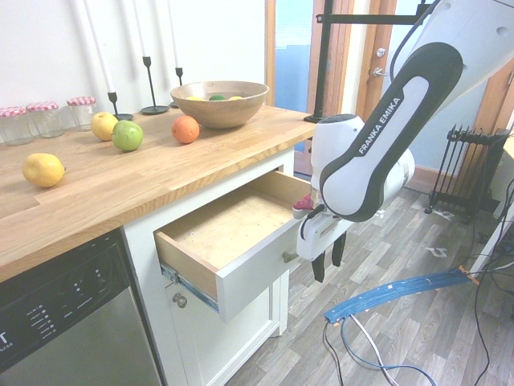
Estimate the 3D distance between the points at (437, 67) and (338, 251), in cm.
44.8
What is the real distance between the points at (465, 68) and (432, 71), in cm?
3.3
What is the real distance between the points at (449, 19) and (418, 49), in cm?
4.0
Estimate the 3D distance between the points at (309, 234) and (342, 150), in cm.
15.8
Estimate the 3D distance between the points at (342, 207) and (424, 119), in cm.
15.4
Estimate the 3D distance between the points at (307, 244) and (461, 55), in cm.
36.2
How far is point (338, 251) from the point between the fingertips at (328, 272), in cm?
5.2
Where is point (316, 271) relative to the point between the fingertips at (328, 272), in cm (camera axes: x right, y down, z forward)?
-3.3, -1.3, -4.3
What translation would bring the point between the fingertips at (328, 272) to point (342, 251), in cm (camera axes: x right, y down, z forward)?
3.3, -4.6, 0.2
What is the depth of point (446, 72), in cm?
34.3
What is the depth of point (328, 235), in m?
0.615
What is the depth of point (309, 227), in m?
0.570
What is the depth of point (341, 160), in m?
0.445
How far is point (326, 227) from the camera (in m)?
0.605
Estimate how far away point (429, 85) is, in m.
0.355
